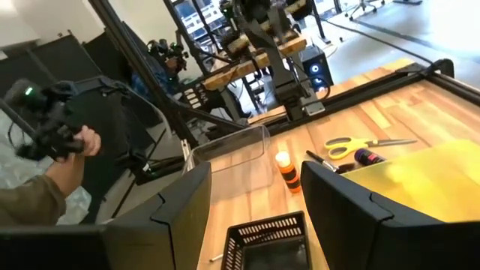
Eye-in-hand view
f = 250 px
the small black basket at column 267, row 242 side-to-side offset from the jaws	1.7 inches right
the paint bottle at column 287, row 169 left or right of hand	right
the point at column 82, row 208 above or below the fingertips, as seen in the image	below
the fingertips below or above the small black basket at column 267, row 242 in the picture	above
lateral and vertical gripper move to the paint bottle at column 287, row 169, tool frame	3.7 inches right, then 7.9 inches down
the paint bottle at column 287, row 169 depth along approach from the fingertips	14.7 inches
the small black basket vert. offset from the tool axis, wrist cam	12.3 inches down
